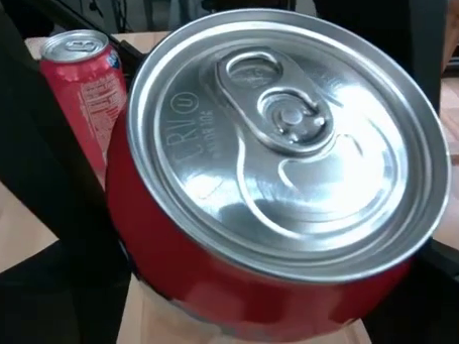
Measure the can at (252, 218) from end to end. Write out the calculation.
Actual span ≈ 6.7 cm
Edges: (202, 320), (346, 30)
Apparent span = √((346 - 202)² + (320 - 30)²) = 324 px
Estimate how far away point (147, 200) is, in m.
0.06
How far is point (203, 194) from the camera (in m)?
0.05
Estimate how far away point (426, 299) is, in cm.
6.5
